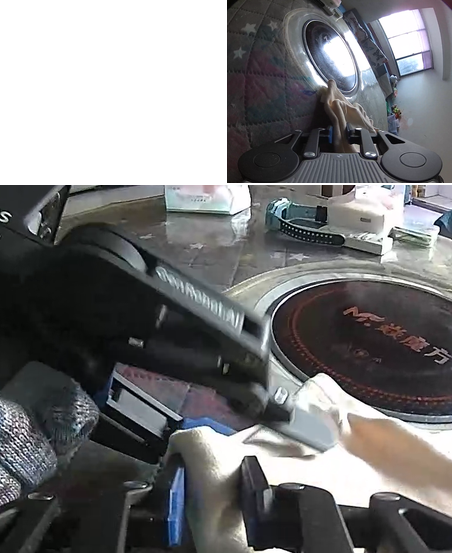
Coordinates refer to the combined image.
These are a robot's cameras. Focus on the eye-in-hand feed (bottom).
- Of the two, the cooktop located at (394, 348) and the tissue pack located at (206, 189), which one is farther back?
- It's the tissue pack.
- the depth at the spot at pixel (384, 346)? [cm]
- 34.9cm from the camera.
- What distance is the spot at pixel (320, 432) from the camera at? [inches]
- Roughly 7.8in.
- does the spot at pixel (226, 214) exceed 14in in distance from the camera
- yes
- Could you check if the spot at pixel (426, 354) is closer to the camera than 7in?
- no
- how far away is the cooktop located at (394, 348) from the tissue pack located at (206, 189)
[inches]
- Just about 17.1in.
